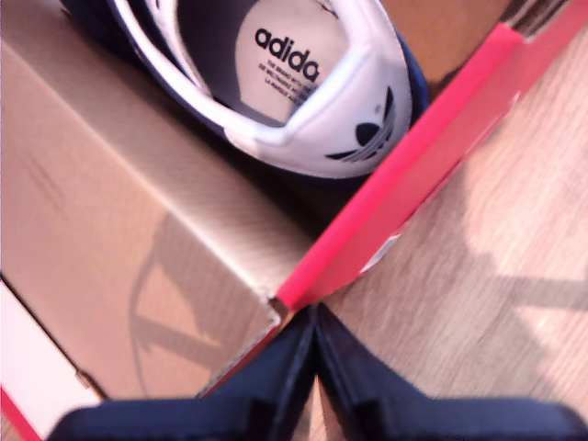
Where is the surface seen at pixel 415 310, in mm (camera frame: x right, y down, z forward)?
(54, 39, 201)

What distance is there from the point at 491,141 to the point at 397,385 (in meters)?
0.144

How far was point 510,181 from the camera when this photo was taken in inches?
7.35

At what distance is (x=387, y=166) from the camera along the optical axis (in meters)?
0.094

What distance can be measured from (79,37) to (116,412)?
0.190 metres

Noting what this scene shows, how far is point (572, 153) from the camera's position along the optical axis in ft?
0.584

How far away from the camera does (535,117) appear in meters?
0.183

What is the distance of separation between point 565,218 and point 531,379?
7.2 centimetres

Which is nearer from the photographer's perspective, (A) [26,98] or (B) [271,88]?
(A) [26,98]

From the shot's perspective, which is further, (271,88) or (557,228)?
(271,88)

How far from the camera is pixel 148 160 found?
14.1cm

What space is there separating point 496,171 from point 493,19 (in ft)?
0.215

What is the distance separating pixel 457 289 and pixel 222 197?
11.7 cm

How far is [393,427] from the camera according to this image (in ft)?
0.174

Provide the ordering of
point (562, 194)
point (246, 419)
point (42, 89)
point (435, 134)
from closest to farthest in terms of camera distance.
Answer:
1. point (246, 419)
2. point (435, 134)
3. point (42, 89)
4. point (562, 194)

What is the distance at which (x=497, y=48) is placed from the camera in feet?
0.279

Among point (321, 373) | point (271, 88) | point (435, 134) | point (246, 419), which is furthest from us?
point (271, 88)

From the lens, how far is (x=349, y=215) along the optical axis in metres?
0.098

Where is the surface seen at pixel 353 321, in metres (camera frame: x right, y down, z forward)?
(0.025, 0.047, 0.212)

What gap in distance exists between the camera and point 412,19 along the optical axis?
19.2 cm

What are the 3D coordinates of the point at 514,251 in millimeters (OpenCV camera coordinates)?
(94, 10, 186)

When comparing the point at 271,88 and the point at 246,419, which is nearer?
the point at 246,419

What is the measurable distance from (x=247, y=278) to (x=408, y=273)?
0.356ft
